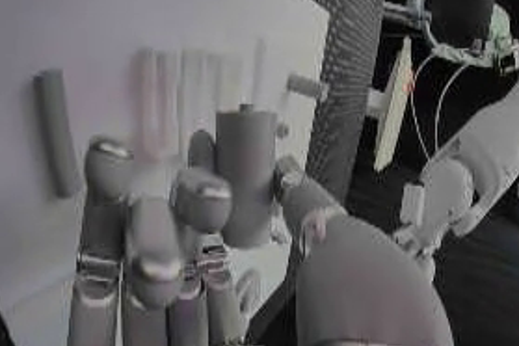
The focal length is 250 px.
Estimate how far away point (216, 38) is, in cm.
17.1
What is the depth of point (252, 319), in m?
0.414
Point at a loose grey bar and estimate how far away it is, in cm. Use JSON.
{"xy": [53, 133], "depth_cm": 9.9}
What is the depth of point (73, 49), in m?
0.100
